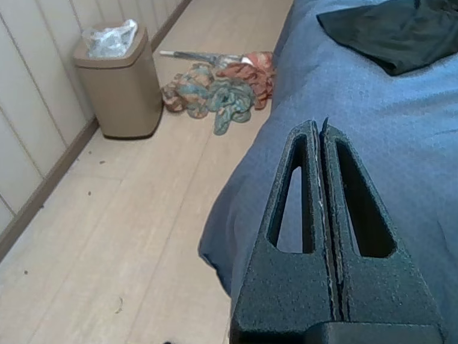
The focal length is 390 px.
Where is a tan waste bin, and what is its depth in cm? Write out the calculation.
Pixel: (117, 85)
Endpoints: (87, 96), (158, 77)
Apparent size = √((158 − 87)² + (96 − 77)²) = 73 px
True size ≈ 23.2 cm
Depth = focal length × true size ÷ apparent size = 390 × 23.2 ÷ 73 = 123.9 cm
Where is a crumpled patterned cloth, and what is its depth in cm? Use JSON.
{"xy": [219, 91], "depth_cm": 139.5}
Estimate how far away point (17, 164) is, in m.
1.059
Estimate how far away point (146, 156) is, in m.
1.275
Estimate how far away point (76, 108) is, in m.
1.267
